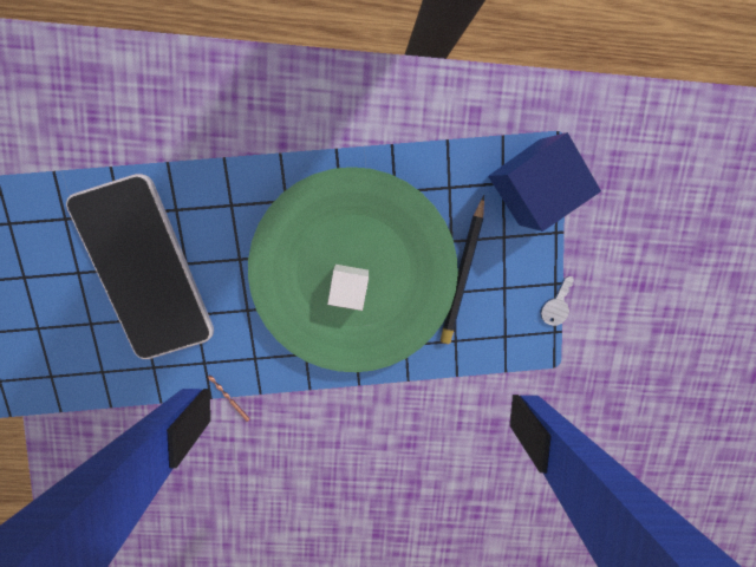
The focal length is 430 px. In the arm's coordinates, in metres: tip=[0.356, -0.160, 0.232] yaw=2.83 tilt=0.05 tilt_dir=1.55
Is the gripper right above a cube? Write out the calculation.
Cube: at (349, 287)
Where the gripper would land: (361, 265)
Offset right in the image ~ -0.009 m
Offset up in the image ~ -0.014 m
Image right, in the arm's axes = (cos(yaw), sin(yaw)) = (cos(2.83), sin(2.83)) = (-0.952, 0.307)
Image up, in the arm's axes = (-sin(yaw), cos(yaw)) = (-0.307, -0.952)
Move = offset right * image right + offset up * image up = -0.009 * (-0.952, 0.307) + (-0.014) * (-0.307, -0.952) = (0.013, 0.011) m
New position = tip + move = (0.356, -0.160) + (0.013, 0.011) = (0.369, -0.149) m
Length of the move = sqrt(0.013**2 + 0.011**2) = 0.017 m
Lined up (within 0.02 m)? 0.017 < 0.02, so yes
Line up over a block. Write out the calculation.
Block: at (545, 182)
Where the gripper would land: (361, 265)
Offset right in the image ~ 0.130 m
Offset up in the image ~ 0.072 m
Image right, in the arm's axes = (cos(yaw), sin(yaw)) = (cos(2.83), sin(2.83)) = (-0.952, 0.307)
Image up, in the arm's axes = (-sin(yaw), cos(yaw)) = (-0.307, -0.952)
Move = offset right * image right + offset up * image up = 0.130 * (-0.952, 0.307) + 0.072 * (-0.307, -0.952) = (-0.146, -0.029) m
New position = tip + move = (0.356, -0.160) + (-0.146, -0.029) = (0.210, -0.189) m
Length of the move = sqrt((-0.146)**2 + (-0.029)**2) = 0.149 m
Lined up before moving (within 0.02 m)? 0.149 >= 0.02, so no
